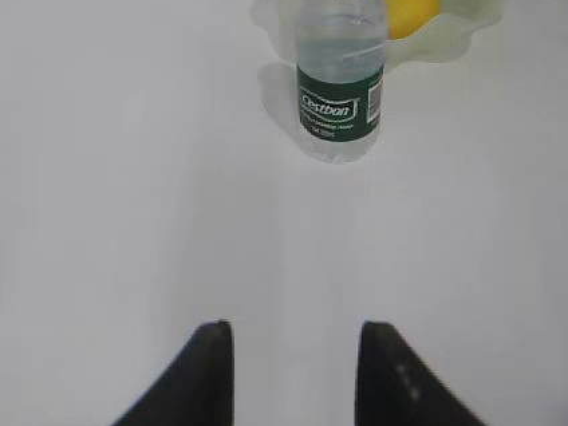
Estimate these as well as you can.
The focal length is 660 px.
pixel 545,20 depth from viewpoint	57 centimeters
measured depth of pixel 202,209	45 centimeters
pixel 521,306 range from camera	40 centimeters
